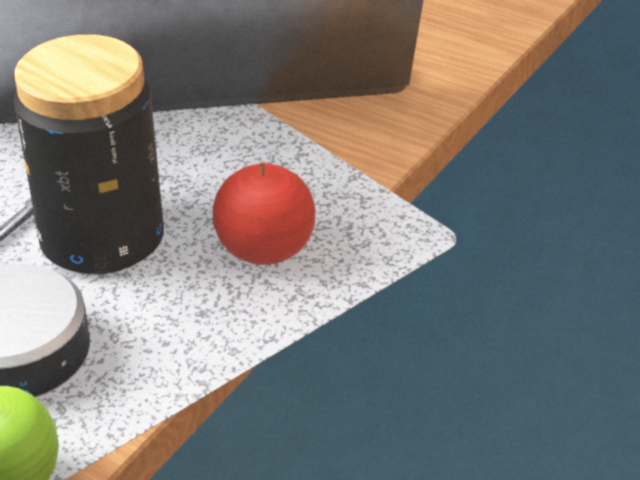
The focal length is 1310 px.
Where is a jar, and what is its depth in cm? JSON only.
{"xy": [90, 153], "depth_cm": 73.9}
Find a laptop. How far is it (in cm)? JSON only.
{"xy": [230, 46], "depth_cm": 89.2}
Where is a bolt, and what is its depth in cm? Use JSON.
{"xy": [16, 220], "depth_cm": 83.1}
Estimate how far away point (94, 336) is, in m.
0.76
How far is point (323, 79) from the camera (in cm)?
93.7
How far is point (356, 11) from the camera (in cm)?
87.7
